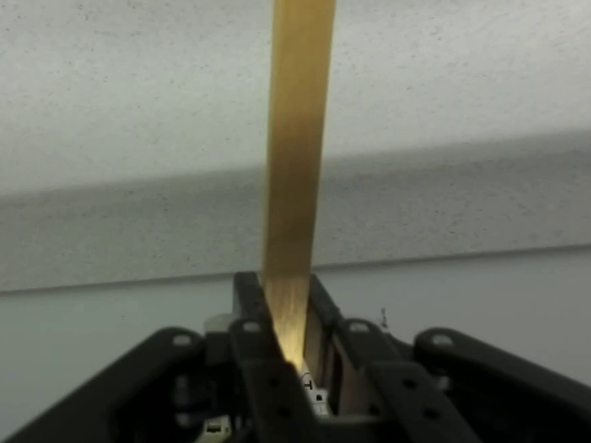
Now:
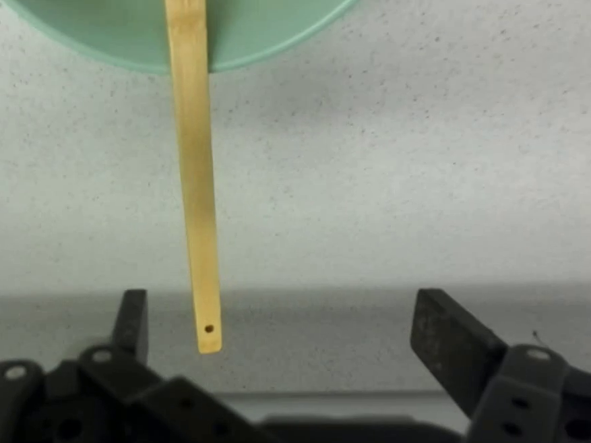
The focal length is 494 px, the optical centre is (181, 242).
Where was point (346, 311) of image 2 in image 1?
[469, 168]
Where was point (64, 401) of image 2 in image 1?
on the gripper
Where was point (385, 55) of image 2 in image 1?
out of view
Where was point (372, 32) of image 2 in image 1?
out of view
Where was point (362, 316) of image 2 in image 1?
[487, 172]
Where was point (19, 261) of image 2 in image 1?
[115, 146]
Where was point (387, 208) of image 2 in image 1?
[554, 41]
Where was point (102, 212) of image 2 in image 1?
[210, 82]
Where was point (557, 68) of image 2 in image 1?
out of view
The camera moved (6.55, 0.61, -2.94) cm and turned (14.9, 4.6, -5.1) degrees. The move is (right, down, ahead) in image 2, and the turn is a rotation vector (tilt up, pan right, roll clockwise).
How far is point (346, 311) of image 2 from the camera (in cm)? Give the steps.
Match in image 1: (469, 168)
Lens distortion: small
Corrected for the turn = (469, 168) rotated by (-14.9, -4.6, 5.1) degrees = (418, 321)
Parallax in x = 418 − 346 = 72 px
Pixels from centre = 418 − 181 = 237 px
Depth = (focal length × move right − pixels from centre × move ahead) ÷ parallax = (494 × 6.55 − 237 × (-2.94)) ÷ 72 = (3235.7 − (-696.78)) ÷ 72 = 3932.48 ÷ 72 = 54.6 cm
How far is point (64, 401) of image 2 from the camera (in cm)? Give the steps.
Match in image 1: it moves with the camera, so can't triangulate
Depth by eye ≈ 11.2 cm
